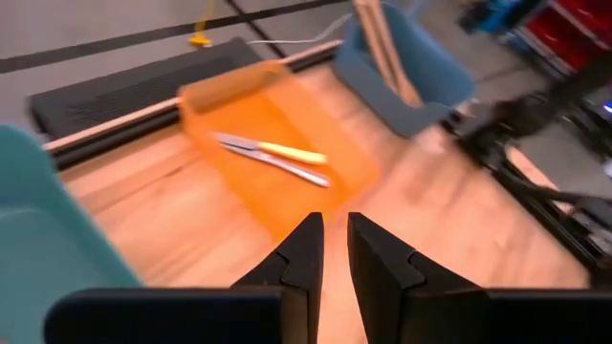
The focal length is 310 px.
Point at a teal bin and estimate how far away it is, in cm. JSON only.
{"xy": [60, 259], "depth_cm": 30.8}
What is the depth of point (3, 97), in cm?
118.0
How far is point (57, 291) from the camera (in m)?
0.29
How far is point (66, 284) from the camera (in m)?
0.30
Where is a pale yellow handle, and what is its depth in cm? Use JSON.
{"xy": [313, 158], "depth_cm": 49.3}
